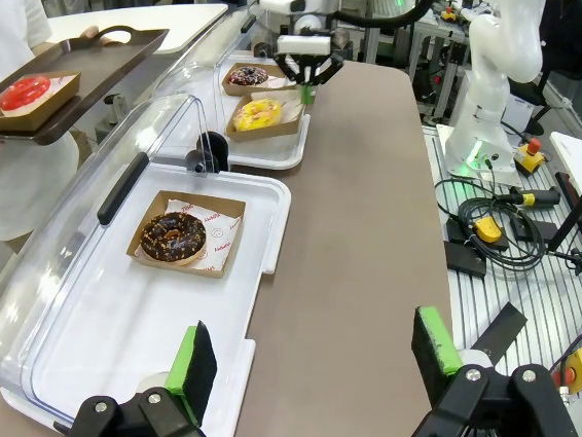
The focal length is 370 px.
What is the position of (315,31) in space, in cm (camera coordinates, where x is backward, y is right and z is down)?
(-51.1, 3.8, -28.1)

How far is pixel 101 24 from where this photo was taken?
1.30 metres

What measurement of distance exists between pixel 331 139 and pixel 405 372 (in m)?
0.47

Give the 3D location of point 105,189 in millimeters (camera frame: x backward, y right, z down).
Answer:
(-337, -183, -28)

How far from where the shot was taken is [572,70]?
1.81 m

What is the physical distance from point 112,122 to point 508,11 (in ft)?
5.42

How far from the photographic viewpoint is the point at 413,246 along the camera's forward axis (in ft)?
1.83

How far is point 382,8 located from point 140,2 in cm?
225.4

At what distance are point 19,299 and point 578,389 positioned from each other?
83.2cm

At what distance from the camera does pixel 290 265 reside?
52.2 centimetres

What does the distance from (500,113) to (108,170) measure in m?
0.89

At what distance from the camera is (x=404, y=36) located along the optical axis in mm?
2603

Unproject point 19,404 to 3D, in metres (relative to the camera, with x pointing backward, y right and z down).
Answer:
(-0.318, -0.322, 0.224)

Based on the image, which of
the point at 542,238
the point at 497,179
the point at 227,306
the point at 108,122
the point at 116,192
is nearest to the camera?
the point at 116,192

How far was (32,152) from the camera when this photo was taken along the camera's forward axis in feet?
2.07

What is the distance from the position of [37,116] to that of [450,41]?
2378 mm

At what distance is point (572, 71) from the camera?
1.82m

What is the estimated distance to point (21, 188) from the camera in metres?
0.64

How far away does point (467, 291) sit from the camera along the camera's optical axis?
677 millimetres

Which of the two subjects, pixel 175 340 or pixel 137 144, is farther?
pixel 175 340

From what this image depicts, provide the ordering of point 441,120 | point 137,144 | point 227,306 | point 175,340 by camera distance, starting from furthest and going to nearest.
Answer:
point 441,120 → point 227,306 → point 175,340 → point 137,144

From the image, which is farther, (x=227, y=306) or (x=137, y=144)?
(x=227, y=306)

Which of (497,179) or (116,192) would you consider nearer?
(116,192)
